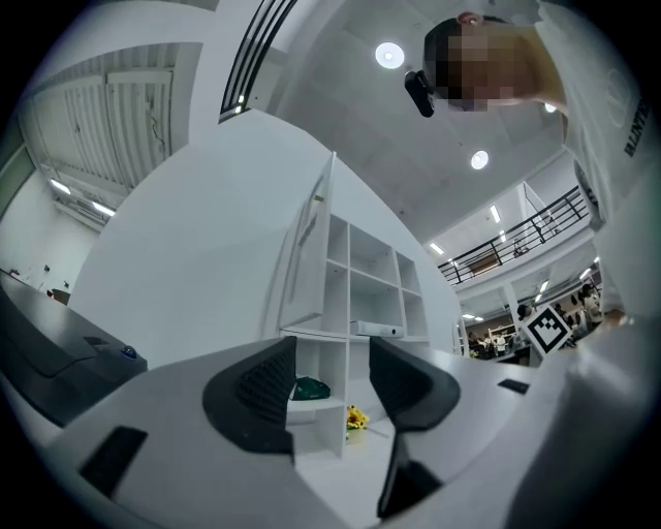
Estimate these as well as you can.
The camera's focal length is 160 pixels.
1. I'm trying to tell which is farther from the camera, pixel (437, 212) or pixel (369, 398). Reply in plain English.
The farther one is pixel (437, 212).
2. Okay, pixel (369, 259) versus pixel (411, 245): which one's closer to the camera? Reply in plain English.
Pixel (369, 259) is nearer.
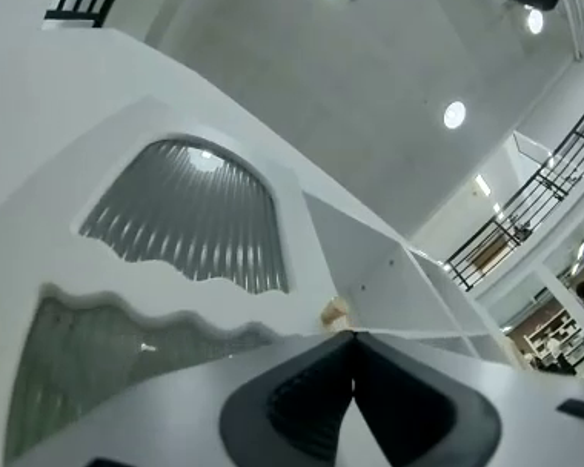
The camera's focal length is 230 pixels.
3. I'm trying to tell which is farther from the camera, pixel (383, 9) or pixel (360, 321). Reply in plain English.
The farther one is pixel (383, 9).
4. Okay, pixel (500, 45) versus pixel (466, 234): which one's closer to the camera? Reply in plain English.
Pixel (500, 45) is nearer.
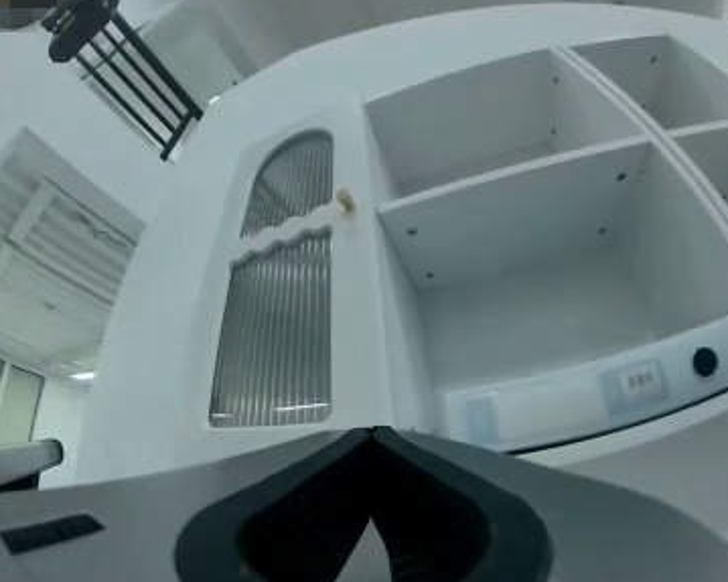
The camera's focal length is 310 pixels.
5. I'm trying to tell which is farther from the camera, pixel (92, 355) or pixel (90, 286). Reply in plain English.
The farther one is pixel (92, 355).
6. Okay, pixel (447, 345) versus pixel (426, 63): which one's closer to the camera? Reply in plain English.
Pixel (447, 345) is nearer.
